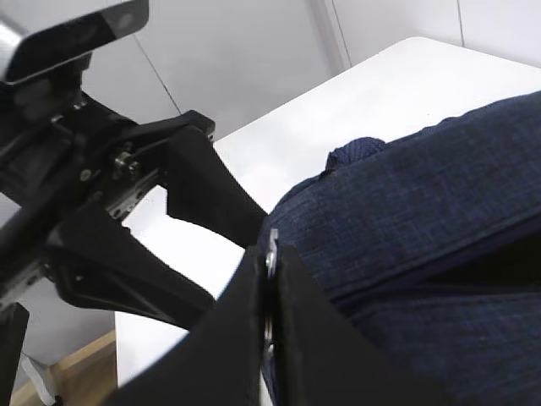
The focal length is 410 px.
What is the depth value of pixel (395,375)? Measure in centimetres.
6.2

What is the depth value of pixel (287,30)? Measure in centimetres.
105.4

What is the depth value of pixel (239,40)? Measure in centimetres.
103.6

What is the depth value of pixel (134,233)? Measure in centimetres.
59.4

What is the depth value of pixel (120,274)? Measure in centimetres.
16.7

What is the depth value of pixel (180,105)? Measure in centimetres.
108.1

